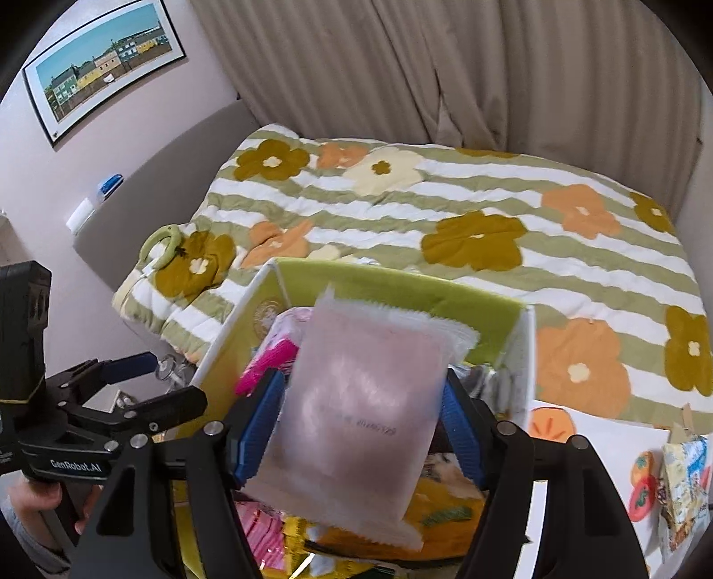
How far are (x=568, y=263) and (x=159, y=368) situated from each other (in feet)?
4.910

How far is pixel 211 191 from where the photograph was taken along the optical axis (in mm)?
908

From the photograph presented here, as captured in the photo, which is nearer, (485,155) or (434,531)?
(434,531)

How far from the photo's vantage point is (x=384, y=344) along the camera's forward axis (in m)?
0.113

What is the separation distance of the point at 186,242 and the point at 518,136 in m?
1.304

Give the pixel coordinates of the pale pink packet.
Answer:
(361, 401)

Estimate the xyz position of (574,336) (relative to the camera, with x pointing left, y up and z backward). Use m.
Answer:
(-0.445, -0.068, -0.424)

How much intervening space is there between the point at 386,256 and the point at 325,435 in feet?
1.887

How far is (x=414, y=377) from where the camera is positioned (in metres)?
0.107

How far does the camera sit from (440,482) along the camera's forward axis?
118mm

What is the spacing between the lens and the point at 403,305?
0.245 meters

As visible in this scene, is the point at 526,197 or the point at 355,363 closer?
the point at 355,363

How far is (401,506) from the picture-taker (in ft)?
0.310

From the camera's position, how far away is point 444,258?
61.1cm

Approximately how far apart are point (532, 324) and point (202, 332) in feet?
2.402

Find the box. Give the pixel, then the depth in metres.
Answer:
(400,285), 0.231 metres

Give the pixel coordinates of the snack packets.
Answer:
(682, 484)

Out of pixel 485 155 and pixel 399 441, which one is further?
pixel 485 155

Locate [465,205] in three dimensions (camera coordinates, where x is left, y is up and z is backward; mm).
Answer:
(-318, 285, -715)

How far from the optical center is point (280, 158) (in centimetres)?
95.7
